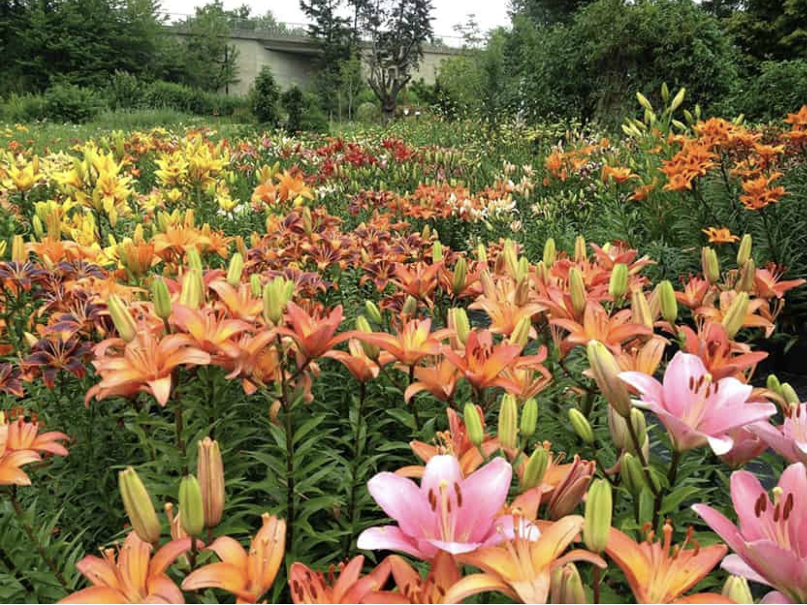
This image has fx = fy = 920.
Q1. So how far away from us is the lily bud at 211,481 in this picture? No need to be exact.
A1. approximately 93 cm

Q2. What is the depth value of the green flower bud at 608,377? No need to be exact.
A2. approximately 98 cm

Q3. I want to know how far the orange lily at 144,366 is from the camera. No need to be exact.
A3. approximately 108 cm

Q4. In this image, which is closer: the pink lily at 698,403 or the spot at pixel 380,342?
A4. the pink lily at 698,403

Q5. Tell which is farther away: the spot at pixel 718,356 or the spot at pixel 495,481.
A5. the spot at pixel 718,356

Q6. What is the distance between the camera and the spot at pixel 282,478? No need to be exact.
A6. approximately 122 cm

